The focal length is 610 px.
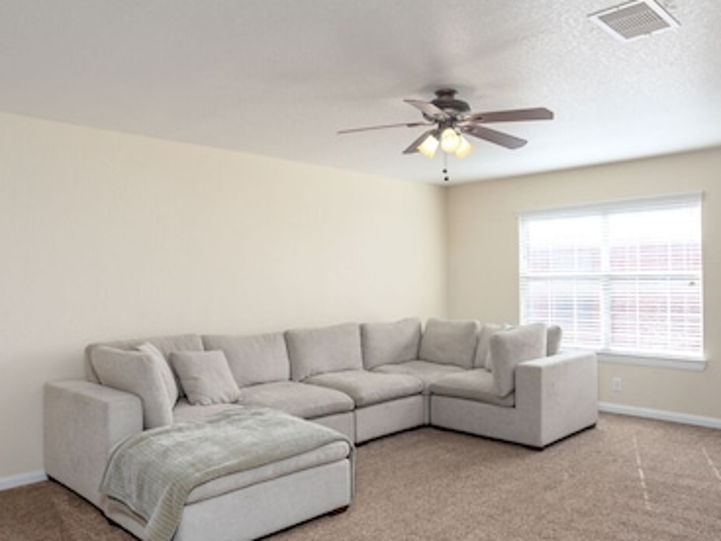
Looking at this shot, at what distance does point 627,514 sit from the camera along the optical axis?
3.38 m

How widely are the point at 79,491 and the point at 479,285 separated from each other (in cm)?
471

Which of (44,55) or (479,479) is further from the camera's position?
(479,479)

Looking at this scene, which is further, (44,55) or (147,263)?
(147,263)

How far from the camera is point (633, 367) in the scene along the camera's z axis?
19.0ft

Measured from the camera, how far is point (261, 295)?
18.2ft

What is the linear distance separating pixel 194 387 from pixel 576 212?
4.14m

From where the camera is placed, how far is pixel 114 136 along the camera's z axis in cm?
463

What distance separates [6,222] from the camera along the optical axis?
411 centimetres

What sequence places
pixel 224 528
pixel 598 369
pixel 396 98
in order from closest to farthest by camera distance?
1. pixel 224 528
2. pixel 396 98
3. pixel 598 369

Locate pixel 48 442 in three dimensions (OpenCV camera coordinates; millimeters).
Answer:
(-2089, 1150, 4150)

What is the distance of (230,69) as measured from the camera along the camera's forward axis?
330cm

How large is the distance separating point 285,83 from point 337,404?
2409 mm

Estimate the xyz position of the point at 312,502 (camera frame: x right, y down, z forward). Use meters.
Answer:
(-0.26, 1.27, 3.34)

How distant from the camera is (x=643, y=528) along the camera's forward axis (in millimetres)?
3187

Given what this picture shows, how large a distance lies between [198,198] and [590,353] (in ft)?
11.9

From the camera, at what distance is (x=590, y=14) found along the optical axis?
263 cm

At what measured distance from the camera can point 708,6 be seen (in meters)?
2.56

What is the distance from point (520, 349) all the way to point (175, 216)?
2961 mm

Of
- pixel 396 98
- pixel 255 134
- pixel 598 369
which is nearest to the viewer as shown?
pixel 396 98

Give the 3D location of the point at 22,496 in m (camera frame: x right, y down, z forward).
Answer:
(-2.11, 1.41, 3.87)

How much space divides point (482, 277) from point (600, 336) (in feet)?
4.98

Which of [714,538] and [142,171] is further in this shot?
[142,171]
